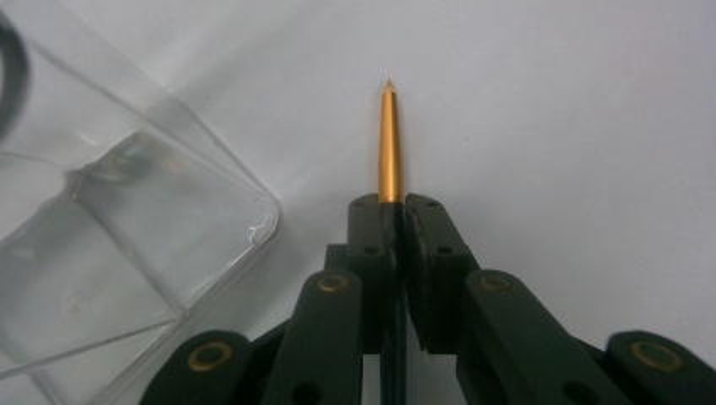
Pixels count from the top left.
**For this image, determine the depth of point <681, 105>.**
Somewhere near 11.5 cm.

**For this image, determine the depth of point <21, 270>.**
Somewhere near 11.2 cm.

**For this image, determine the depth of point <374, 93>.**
Somewhere near 11.8 cm.

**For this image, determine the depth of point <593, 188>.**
Somewhere near 11.2 cm.

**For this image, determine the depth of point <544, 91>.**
Somewhere near 11.6 cm.

